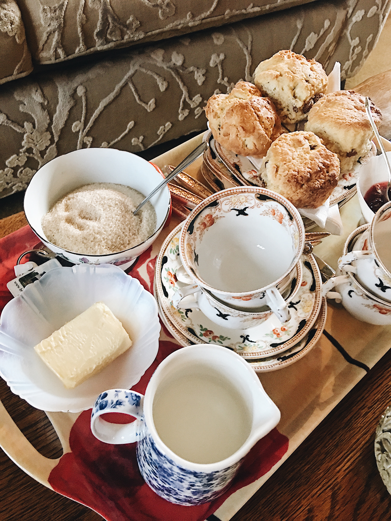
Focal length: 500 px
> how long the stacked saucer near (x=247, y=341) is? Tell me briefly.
Estimated 130 mm.
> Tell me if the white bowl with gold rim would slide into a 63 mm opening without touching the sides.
No
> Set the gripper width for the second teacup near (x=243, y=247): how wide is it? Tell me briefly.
Around 93 mm across.
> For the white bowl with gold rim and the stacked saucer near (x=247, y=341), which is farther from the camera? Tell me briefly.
The white bowl with gold rim, I'd say.
